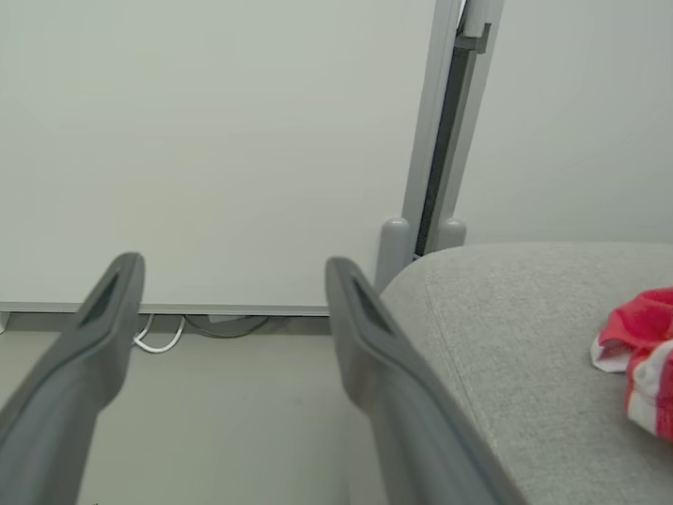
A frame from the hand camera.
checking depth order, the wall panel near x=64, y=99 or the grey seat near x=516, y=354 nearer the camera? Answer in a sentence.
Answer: Out of the wall panel near x=64, y=99 and the grey seat near x=516, y=354, closest to the camera is the grey seat.
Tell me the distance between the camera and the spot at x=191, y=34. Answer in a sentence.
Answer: In camera coordinates, the spot at x=191, y=34 has a depth of 21.0 in.
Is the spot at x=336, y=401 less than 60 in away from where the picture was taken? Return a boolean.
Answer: True
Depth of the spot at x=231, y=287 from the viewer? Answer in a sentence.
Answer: The z-distance from the camera to the spot at x=231, y=287 is 28.8 in.
